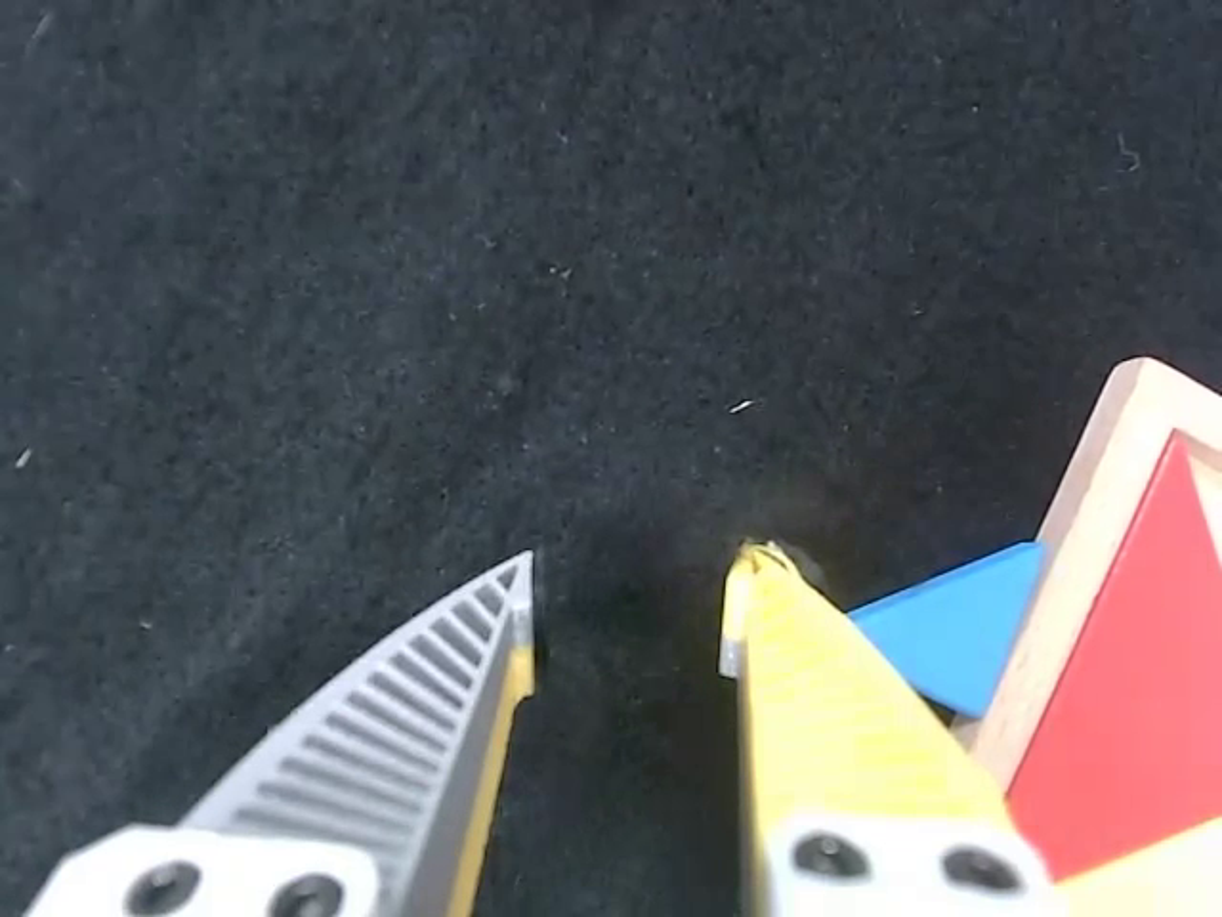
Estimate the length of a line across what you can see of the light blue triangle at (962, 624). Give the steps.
Physical span ≈ 2.3 cm
Edges: (942, 573), (992, 697)
Span in the image = √((992 − 942)² + (697 − 573)²) = 134 px
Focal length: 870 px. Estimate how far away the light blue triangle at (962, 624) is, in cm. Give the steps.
Depth = focal length × physical span ÷ span in the image = 870 × 2.3 ÷ 134 = 14.9 cm
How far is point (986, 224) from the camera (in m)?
0.17
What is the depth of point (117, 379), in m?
0.15
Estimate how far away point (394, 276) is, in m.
0.15
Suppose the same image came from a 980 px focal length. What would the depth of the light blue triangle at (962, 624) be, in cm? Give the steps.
Depth = focal length × physical span ÷ span in the image = 980 × 2.3 ÷ 134 = 16.8 cm
